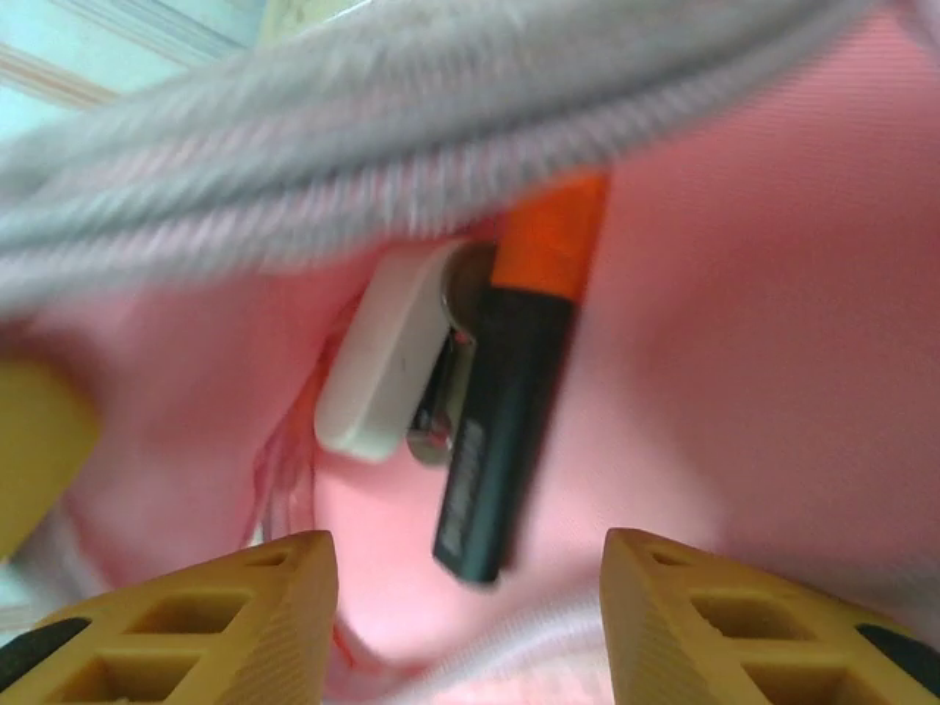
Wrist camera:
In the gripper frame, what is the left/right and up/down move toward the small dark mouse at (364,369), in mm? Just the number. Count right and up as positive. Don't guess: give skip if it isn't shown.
skip
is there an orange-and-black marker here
yes
